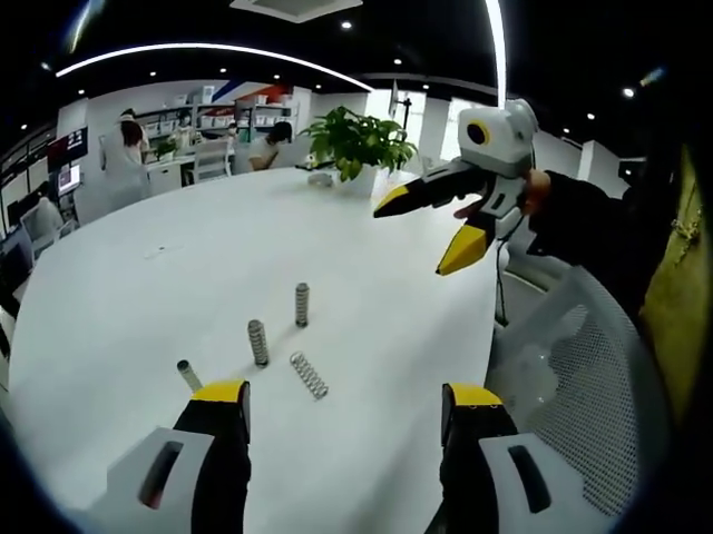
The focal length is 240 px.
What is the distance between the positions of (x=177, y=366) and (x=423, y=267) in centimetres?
41.9

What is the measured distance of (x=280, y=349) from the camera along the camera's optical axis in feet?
0.79

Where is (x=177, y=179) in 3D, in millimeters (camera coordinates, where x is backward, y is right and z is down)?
(-2035, -2024, -1134)

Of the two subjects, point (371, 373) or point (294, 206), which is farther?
point (294, 206)

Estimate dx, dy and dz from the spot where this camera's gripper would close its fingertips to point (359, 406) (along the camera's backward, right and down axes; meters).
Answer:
(-0.082, 0.004, 0.063)

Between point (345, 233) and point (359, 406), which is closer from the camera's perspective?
point (359, 406)

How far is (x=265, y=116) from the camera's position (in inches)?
186.08

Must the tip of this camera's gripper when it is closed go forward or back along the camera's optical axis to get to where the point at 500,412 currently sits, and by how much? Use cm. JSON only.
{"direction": "back", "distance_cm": 4.7}

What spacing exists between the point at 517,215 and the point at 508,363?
18.8 cm

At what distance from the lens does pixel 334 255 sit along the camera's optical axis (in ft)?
1.43

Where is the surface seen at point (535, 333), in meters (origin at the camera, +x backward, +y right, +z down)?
(-0.223, 0.232, 0.071)

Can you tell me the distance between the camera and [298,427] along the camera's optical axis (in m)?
0.17

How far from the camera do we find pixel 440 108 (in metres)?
4.13

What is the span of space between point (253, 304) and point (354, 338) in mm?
141

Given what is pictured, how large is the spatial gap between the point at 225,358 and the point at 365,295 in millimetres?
211

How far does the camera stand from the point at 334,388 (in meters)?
0.21

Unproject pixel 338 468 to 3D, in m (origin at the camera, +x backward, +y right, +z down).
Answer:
(-0.143, -0.010, 0.155)

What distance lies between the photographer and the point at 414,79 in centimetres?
355.7

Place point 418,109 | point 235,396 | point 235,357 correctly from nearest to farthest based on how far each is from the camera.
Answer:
1. point 235,396
2. point 235,357
3. point 418,109

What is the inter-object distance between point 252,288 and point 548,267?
135.4cm

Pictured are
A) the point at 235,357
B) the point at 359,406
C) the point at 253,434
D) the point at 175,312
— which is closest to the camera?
the point at 253,434

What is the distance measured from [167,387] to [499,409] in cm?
27.1

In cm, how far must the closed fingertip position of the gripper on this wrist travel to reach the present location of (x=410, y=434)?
11.6

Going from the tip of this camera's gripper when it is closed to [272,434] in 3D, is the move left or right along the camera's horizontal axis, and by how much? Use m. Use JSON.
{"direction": "left", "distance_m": 0.071}

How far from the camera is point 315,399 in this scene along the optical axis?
0.20 m

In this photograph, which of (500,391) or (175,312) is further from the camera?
(175,312)

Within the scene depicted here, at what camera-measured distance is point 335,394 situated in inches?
8.12
